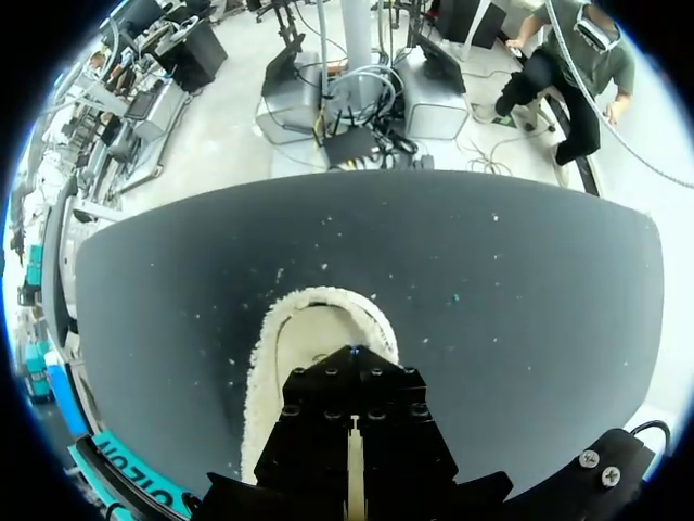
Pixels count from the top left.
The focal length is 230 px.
Is the spot at (341, 84) less than 160 centimeters away from where the picture was taken? Write 1 for yes and 0 for no. 1
How much distance lies between the spot at (524, 333) and the spot at (341, 84), point to point? Approximately 91.5 centimeters.
Is it more than 11 centimeters from the camera to the spot at (207, 313)? Write 1 for yes and 0 for no. 1
Distance from the spot at (419, 192) to the spot at (207, 313)? Approximately 17.6 centimeters.
The spot at (502, 357) to the spot at (457, 383), how far? Approximately 4.0 centimeters.
What is the depth value of the spot at (502, 357)? Approximately 13.3 centimeters.
Tell me how far into the scene the spot at (419, 192) sits, measured from the camera. Approximately 14.6 centimeters.
